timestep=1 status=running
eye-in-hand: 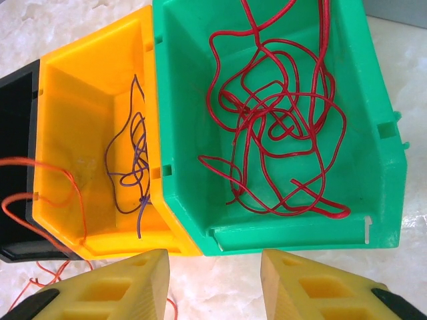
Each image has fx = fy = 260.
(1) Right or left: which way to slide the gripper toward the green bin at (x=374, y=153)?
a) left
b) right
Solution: b) right
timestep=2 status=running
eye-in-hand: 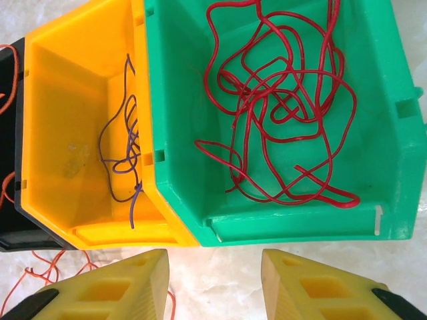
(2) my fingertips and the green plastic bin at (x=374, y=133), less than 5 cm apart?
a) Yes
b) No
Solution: b) No
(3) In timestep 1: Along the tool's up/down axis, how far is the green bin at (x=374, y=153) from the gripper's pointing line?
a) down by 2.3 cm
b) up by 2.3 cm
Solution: b) up by 2.3 cm
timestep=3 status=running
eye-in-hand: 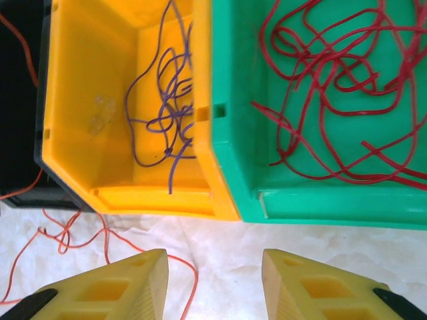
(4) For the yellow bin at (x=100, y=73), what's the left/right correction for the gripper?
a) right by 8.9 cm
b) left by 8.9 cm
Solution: b) left by 8.9 cm
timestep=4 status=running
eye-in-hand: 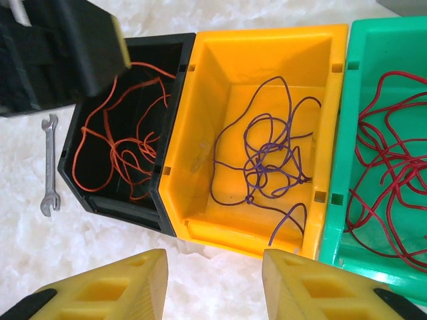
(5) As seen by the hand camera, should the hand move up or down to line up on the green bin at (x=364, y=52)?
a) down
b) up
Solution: b) up
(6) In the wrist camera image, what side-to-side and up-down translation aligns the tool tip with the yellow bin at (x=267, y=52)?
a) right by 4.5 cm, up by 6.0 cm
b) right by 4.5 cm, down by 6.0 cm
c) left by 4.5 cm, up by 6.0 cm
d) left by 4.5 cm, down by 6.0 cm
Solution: a) right by 4.5 cm, up by 6.0 cm
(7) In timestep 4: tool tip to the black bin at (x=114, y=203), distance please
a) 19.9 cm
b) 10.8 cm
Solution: a) 19.9 cm
